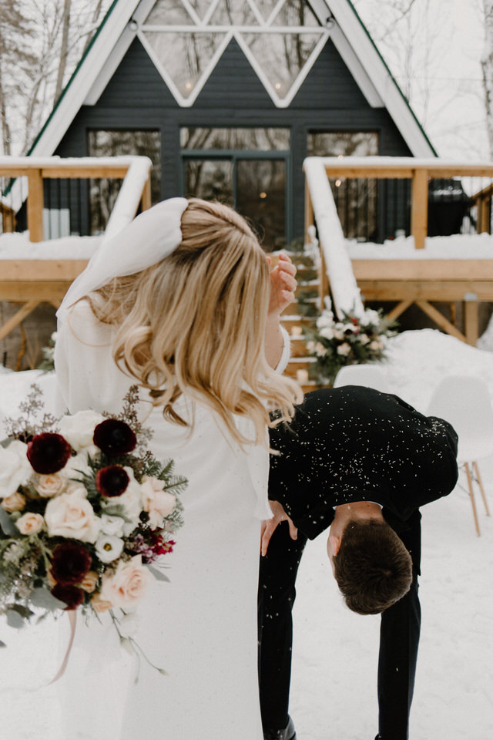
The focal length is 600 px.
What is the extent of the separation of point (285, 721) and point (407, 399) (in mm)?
4402

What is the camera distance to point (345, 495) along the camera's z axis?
1.83m

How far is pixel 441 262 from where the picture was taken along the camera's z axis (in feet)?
27.6

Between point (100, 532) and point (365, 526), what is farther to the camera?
point (365, 526)

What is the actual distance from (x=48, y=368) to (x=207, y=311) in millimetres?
6042

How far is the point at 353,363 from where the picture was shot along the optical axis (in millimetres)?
6457

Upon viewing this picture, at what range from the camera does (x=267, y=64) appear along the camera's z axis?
1088cm

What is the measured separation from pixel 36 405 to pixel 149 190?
902 cm

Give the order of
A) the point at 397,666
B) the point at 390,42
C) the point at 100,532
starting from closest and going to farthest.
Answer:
the point at 100,532
the point at 397,666
the point at 390,42

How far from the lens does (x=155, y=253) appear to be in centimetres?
144

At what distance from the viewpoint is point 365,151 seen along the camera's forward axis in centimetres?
1125

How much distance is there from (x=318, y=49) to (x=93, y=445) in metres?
11.2

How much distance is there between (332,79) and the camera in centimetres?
1084

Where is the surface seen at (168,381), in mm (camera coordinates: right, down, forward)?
(-190, 29, 1470)

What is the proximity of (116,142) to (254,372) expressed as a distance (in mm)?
10626

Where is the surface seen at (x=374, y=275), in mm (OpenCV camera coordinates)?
(1769, -1302, 8344)

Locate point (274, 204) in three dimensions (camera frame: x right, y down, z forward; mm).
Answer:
(534, -3137, 11484)

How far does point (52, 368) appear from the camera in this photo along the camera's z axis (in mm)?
7020

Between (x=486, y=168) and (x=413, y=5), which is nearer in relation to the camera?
(x=486, y=168)

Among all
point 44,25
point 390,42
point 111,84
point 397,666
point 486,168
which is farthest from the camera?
point 390,42

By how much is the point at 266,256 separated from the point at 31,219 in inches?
302

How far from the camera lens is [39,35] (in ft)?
52.6

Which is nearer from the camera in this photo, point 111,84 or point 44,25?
point 111,84
